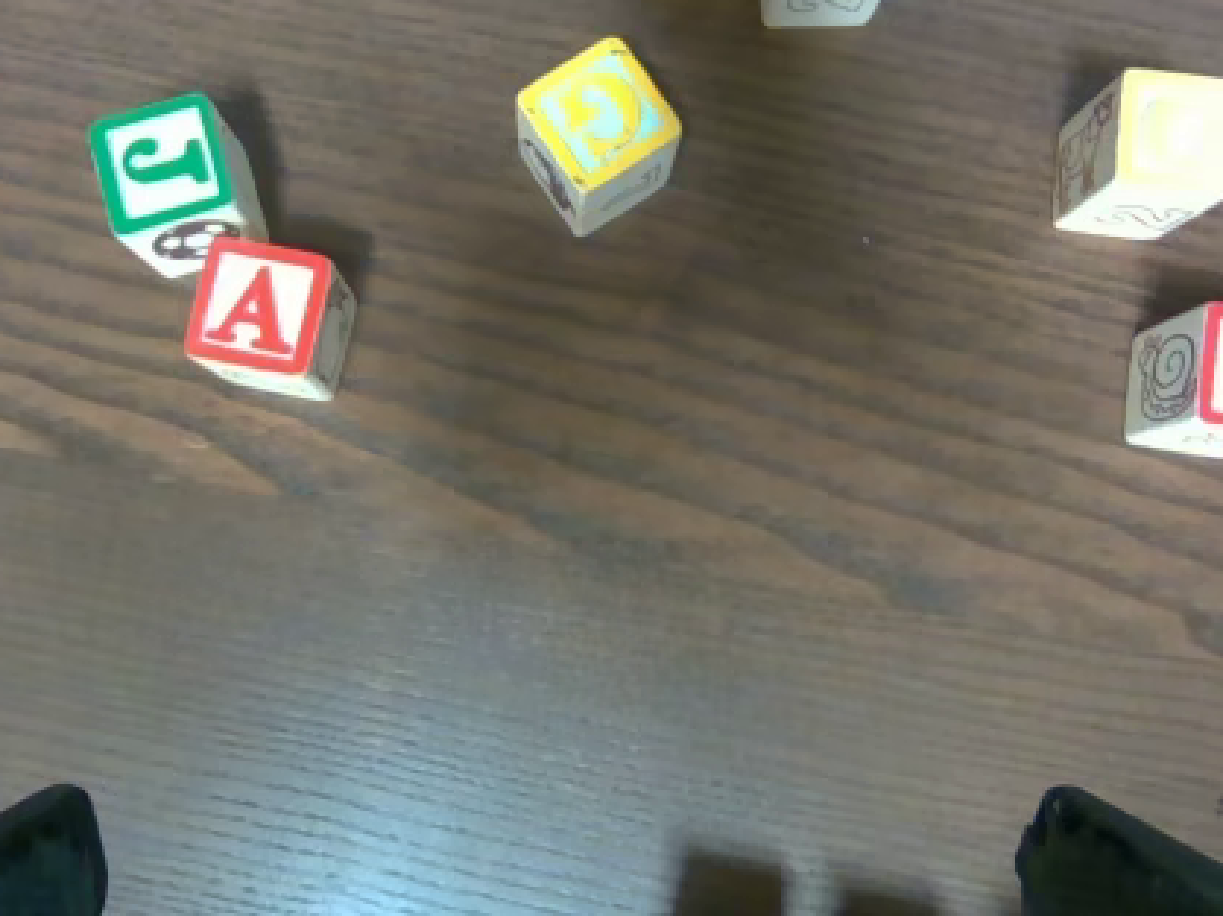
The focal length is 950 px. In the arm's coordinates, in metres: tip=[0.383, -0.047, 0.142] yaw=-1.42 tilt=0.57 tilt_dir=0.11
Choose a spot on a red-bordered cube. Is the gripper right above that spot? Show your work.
Red-bordered cube: pixel (276, 305)
Spot straight below the gripper: (536, 703)
Gap right in the image ≈ -0.063 m
Gap up in the image ≈ 0.094 m
Image right, in the arm's axes = (cos(yaw), sin(yaw)) = (cos(-1.42), sin(-1.42)) = (0.150, -0.989)
Image up, in the arm's axes = (-sin(yaw), cos(yaw)) = (0.989, 0.150)
Move = gap right · image right + gap up · image up = -0.063 · (0.150, -0.989) + 0.094 · (0.989, 0.150) = (0.084, 0.076) m
Target = tip + move = (0.383, -0.047) + (0.084, 0.076) = (0.467, 0.029) m
Distance to move = √(0.084² + 0.076²) = 0.113 m
Lined up (within 0.02 m)? 0.113 ≥ 0.02, so no
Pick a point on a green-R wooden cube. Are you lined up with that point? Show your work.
Green-R wooden cube: pixel (168, 144)
Spot straight below the gripper: (536, 703)
Gap right in the image ≈ -0.090 m
Gap up in the image ≈ 0.133 m
Image right, in the arm's axes = (cos(yaw), sin(yaw)) = (cos(-1.42), sin(-1.42)) = (0.150, -0.989)
Image up, in the arm's axes = (-sin(yaw), cos(yaw)) = (0.989, 0.150)
Move = gap right · image right + gap up · image up = -0.090 · (0.150, -0.989) + 0.133 · (0.989, 0.150) = (0.118, 0.109) m
Target = tip + move = (0.383, -0.047) + (0.118, 0.109) = (0.501, 0.062) m
Distance to move = √(0.118² + 0.109²) = 0.161 m
Lined up (within 0.02 m)? 0.161 ≥ 0.02, so no
